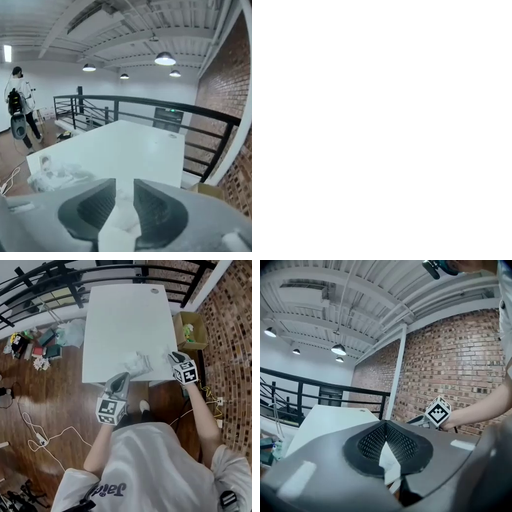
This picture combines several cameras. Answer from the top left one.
### Tell me if the crumpled white wet wipe located at (120, 215) is beyond 10 centimeters from the camera.
yes

### Say which is nearer to the lens: the surface at (93, 62) or the surface at (63, 75). Reply in plain English.
The surface at (93, 62) and the surface at (63, 75) differ in depth, and the closer of them is the surface at (63, 75).

### How far are the surface at (93, 62) and the crumpled white wet wipe located at (120, 215) from each other? Report lengths in cm. Reply in plain English.
The vector from the surface at (93, 62) to the crumpled white wet wipe located at (120, 215) has a length of 648 centimeters.

### How far does the camera sit from the surface at (147, 108)? Report lengths in cm. Reply in plain English.
In this image, the depth of the surface at (147, 108) is roughly 645 centimeters.

